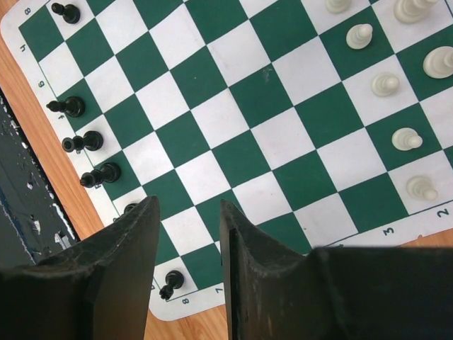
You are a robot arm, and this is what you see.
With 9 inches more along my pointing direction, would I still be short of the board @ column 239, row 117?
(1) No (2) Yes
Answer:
(1)
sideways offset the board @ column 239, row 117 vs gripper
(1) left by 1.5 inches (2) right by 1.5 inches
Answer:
(2)
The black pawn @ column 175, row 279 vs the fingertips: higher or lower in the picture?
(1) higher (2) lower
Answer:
(2)
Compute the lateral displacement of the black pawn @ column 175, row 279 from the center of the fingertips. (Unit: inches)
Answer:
Left by 0.7 inches
